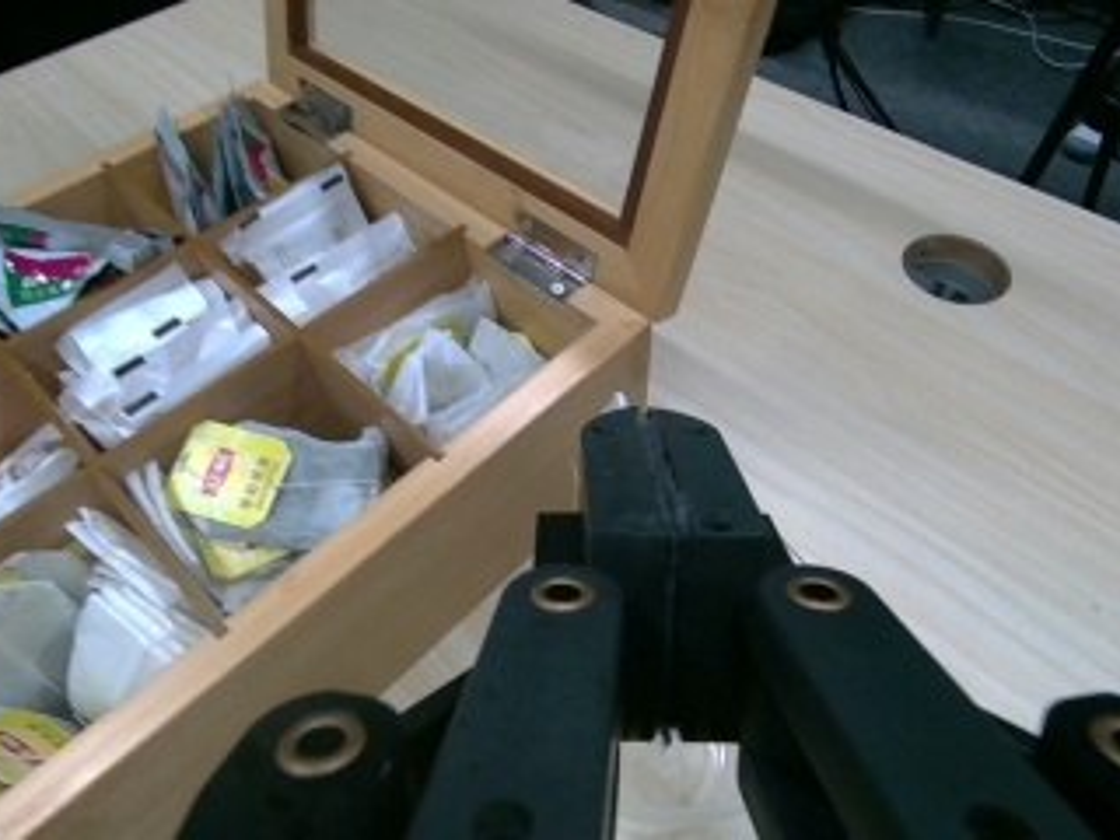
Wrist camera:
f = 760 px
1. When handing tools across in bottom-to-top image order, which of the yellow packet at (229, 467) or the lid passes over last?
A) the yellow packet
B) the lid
B)
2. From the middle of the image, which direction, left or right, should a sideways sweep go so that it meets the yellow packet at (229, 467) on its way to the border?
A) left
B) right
A)
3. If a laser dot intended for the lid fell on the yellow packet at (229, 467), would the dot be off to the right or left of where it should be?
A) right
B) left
B)
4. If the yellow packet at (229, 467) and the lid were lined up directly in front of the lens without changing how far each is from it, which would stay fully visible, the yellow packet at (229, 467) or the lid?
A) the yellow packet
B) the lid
A)
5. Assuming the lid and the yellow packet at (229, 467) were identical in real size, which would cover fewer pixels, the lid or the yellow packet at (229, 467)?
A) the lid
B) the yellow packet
A)
